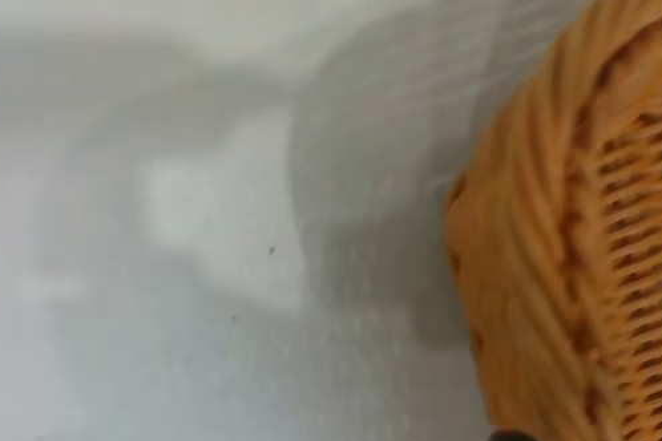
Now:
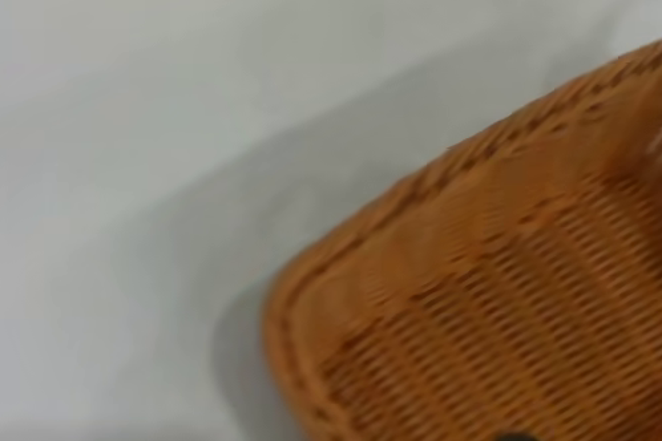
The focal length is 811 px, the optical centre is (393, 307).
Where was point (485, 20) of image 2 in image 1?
out of view
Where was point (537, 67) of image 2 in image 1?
out of view
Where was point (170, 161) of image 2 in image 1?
out of view
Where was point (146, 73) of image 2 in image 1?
out of view
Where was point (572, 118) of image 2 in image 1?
out of view
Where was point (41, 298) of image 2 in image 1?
out of view
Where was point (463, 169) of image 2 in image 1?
out of view
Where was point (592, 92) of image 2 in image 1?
out of view
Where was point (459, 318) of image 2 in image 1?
out of view
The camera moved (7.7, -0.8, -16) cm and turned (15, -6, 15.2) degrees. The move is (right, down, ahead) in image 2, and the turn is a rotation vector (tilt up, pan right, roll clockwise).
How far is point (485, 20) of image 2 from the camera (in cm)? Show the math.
Same point in image 1: out of view, so can't triangulate
Depth by eye ≈ 45.9 cm
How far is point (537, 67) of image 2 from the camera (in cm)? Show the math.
Same point in image 1: out of view, so can't triangulate
Depth by eye ≈ 46.3 cm
